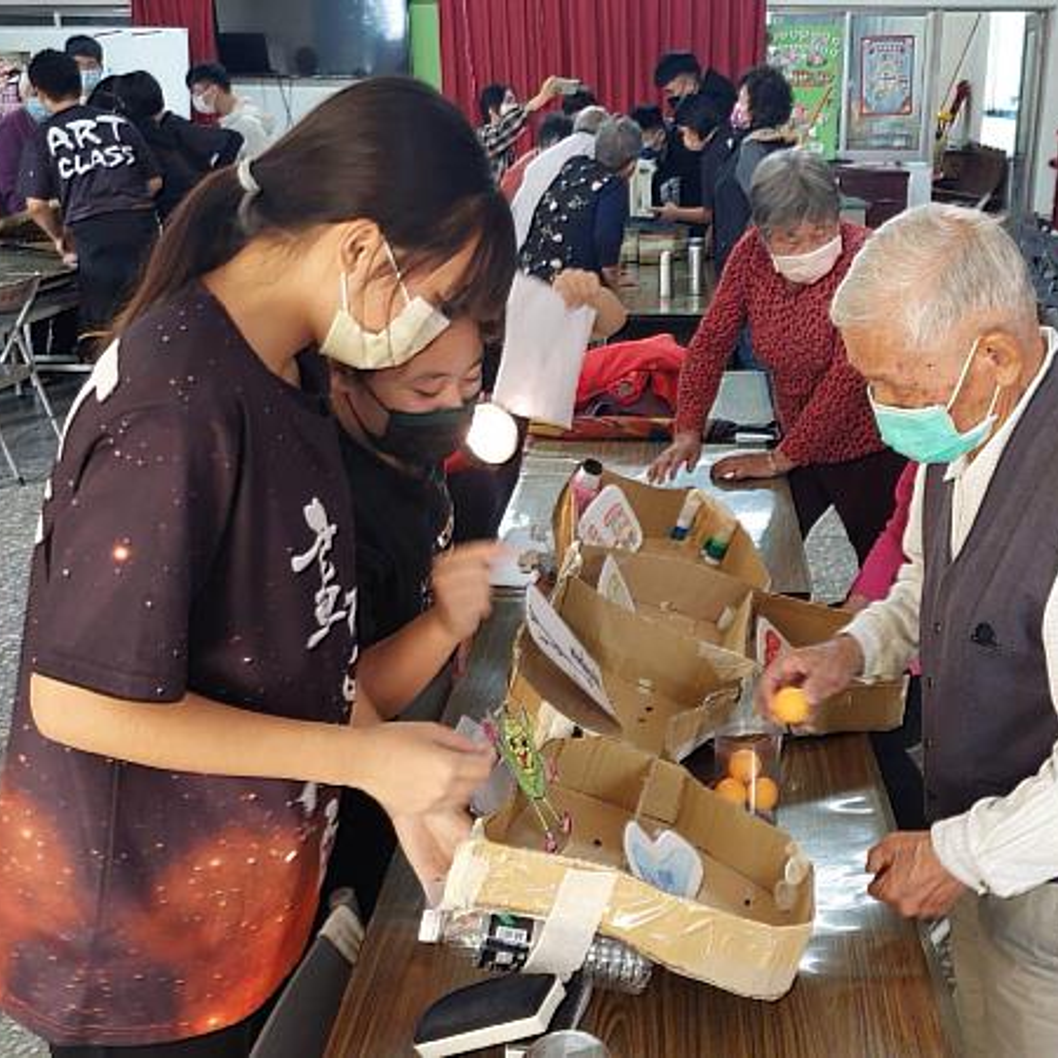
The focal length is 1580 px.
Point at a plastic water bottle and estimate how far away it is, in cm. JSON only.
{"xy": [518, 946], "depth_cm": 149.3}
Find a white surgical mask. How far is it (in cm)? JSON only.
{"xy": [389, 337], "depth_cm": 141.5}
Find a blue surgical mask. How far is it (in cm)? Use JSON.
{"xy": [932, 426], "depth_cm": 159.4}
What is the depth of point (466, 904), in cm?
148.3
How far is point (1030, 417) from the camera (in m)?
1.54
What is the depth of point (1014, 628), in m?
1.54
